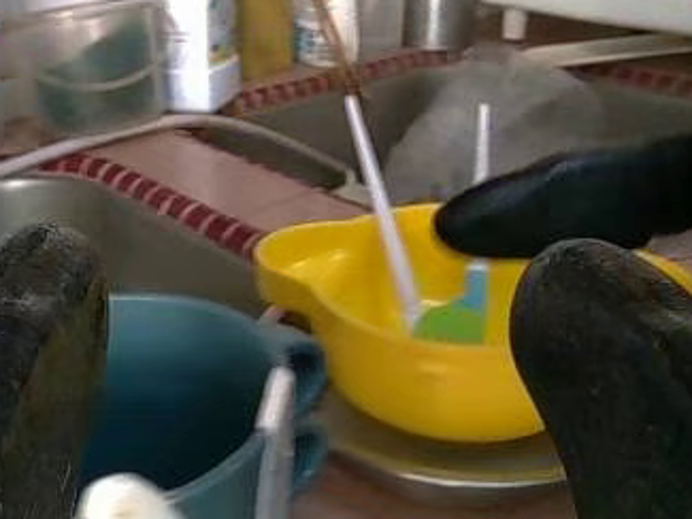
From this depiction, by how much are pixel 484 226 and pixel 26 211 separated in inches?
17.19

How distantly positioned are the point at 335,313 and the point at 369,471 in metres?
0.051

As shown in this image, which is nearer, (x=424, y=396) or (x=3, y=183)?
(x=424, y=396)

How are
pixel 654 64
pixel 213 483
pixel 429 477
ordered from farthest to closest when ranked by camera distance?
pixel 654 64
pixel 429 477
pixel 213 483

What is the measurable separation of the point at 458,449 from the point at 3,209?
0.409 m

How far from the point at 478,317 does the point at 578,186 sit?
0.097 meters

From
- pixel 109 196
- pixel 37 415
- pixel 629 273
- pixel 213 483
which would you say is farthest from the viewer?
pixel 109 196

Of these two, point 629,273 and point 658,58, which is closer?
point 629,273

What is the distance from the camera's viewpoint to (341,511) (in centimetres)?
28.3

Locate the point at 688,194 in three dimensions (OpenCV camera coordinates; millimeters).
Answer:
(89, -18, 235)

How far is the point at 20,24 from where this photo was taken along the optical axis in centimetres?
55.9

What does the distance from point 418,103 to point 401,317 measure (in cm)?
59.3

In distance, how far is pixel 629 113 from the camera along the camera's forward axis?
2.674ft

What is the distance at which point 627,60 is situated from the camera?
83.8cm

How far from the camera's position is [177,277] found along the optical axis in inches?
20.74

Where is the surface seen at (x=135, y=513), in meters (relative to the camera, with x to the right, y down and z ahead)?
(-0.038, 0.046, 0.153)

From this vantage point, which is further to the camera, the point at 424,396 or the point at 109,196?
the point at 109,196

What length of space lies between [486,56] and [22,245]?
30.50 inches

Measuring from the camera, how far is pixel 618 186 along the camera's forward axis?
0.230 metres

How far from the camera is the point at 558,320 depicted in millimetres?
97

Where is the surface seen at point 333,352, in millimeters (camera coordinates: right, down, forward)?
(-5, 31, 293)

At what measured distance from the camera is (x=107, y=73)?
0.582 metres

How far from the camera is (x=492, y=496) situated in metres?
0.279
